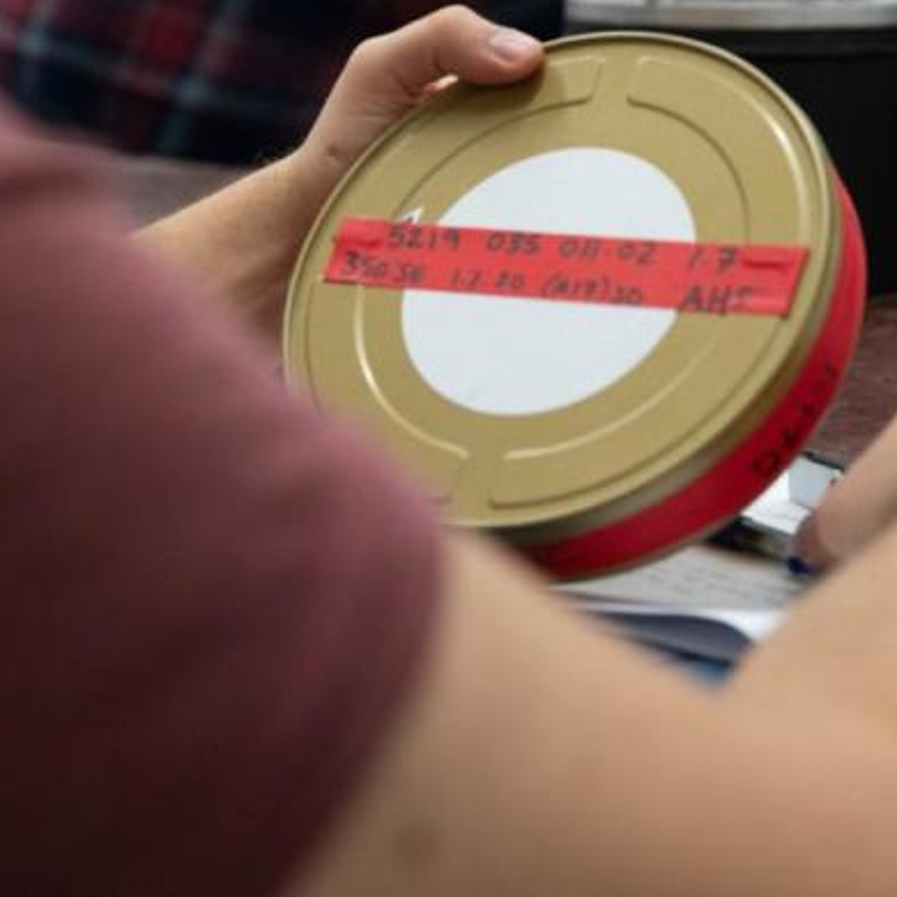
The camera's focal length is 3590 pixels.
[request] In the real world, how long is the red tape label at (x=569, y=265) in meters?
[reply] 0.139
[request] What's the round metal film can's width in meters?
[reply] 0.175
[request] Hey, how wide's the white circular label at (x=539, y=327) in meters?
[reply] 0.091
